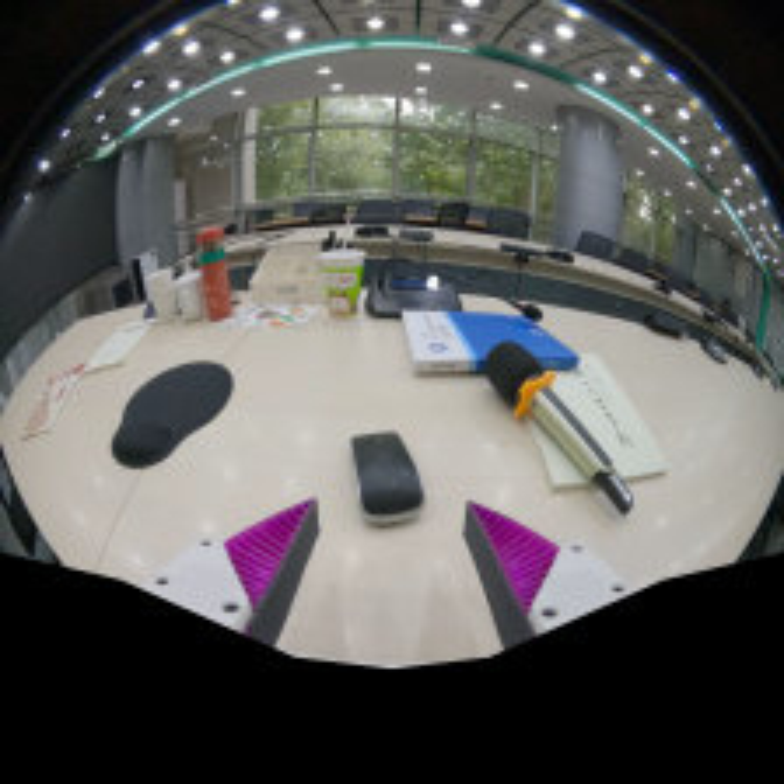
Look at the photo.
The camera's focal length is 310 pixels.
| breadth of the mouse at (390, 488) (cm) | 5 |
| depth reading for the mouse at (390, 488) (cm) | 26 |
